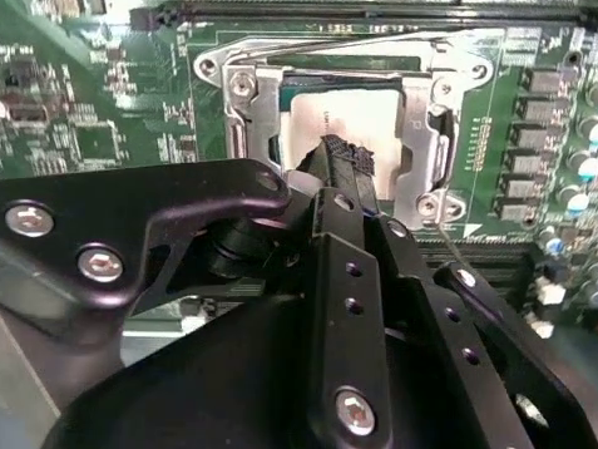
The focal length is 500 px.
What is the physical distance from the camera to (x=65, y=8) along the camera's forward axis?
159mm

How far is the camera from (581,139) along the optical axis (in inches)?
7.14

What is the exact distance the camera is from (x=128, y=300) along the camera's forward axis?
0.07 meters

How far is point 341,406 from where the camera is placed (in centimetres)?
6.3

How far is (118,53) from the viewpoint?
16.8 cm

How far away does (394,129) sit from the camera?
172 mm

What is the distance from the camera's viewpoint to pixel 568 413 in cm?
9.2

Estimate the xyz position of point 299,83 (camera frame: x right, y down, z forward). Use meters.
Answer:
(0.000, -0.048, 0.167)

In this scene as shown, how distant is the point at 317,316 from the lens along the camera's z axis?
0.08 meters

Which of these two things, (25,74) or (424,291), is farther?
(25,74)

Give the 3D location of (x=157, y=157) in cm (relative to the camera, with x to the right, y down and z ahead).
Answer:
(-5.4, -2.6, 19.0)

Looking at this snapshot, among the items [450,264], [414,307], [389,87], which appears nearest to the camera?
[414,307]

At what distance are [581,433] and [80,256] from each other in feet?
0.28

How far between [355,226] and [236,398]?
0.06 m

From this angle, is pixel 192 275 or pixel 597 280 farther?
pixel 597 280

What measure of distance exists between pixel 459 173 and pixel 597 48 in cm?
6.3

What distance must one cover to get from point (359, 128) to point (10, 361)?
0.13 meters

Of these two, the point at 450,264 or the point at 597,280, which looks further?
the point at 597,280

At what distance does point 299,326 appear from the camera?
82 millimetres

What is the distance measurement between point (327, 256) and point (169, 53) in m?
0.11

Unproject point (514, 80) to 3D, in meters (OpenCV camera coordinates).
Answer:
(0.075, -0.050, 0.170)

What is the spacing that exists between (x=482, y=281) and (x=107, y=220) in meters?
0.09

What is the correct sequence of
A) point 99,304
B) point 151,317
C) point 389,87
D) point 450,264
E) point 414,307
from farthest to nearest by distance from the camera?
point 151,317 → point 389,87 → point 450,264 → point 414,307 → point 99,304
